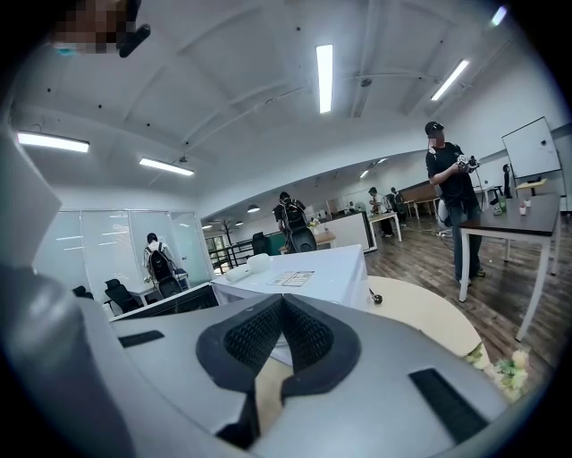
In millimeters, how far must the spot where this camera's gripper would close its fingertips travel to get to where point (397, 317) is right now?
501

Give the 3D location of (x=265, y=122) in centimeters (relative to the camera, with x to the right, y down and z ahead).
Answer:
(-45.2, -271.4, 293.2)

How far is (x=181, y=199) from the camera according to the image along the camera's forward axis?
3.691 m

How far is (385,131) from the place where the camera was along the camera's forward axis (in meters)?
2.609

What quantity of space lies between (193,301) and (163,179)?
4.572 meters

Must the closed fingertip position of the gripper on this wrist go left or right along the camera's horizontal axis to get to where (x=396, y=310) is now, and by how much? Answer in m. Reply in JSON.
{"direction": "right", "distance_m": 0.401}

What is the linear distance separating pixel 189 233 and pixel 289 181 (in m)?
3.499

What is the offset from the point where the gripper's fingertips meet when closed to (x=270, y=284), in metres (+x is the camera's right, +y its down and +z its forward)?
(-0.022, 0.071, 0.172)

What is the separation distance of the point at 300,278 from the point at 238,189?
3.919 metres

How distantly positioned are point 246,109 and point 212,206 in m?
2.951

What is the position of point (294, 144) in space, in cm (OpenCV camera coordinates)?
(29.1, -220.6, 323.6)

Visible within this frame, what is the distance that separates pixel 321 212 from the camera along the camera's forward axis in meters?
4.727

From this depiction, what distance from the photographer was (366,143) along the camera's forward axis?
2788mm

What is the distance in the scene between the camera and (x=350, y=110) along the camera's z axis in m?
2.641

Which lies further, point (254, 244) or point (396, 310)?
point (254, 244)

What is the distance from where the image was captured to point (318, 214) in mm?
4794

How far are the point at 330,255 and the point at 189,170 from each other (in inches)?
139.81

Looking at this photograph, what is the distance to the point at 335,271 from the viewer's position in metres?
0.260

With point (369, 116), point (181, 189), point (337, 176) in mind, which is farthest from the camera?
point (337, 176)

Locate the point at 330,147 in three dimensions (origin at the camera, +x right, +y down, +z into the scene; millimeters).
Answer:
(1188, -2049, 3031)

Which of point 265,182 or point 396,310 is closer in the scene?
point 396,310

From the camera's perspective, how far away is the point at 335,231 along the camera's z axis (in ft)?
10.429

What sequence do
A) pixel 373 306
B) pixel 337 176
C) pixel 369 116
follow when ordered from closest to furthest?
1. pixel 373 306
2. pixel 369 116
3. pixel 337 176

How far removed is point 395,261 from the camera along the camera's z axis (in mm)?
2103

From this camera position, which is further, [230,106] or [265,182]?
[265,182]

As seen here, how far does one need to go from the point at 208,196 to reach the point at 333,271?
4724 mm

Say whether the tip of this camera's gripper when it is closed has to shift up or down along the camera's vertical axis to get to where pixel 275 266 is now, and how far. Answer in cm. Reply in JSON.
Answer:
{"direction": "down", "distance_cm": 6.9}
